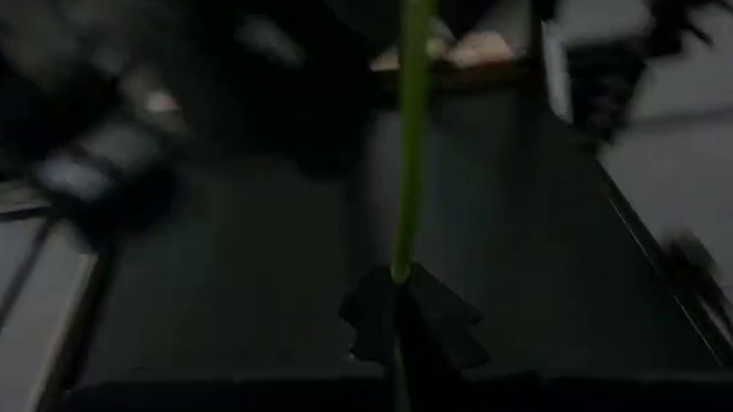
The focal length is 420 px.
Using depth, how far is the point at (x=500, y=93) from the point at (x=243, y=365)?
A) 639 mm B) 5953 mm C) 1344 mm D) 2829 mm
Answer:
A
How far away does the point at (x=703, y=253) sit from the point where this was shot?
A) 909 mm B) 465 mm
Answer:
B
Which is nearer to us in this shot, the point at (x=500, y=93) or the point at (x=211, y=275)?
A) the point at (x=211, y=275) B) the point at (x=500, y=93)
Answer:
A
What's the as-the-crow-flies distance from the point at (x=331, y=193) to the point at (x=703, y=253)?
A) 784 mm B) 2100 mm C) 1283 mm D) 479 mm
Answer:
D
Check whether the distance from the camera to the point at (x=331, y=193) is below 300 mm.
A) Yes B) No
Answer:
B
Could you estimate how far the point at (x=621, y=18) is from the camera?
A) 733 mm B) 1705 mm C) 1118 mm D) 2600 mm
Answer:
D
For the point at (x=7, y=397) and the point at (x=243, y=365), which is farther from the camera?
A) the point at (x=7, y=397) B) the point at (x=243, y=365)
Answer:
A
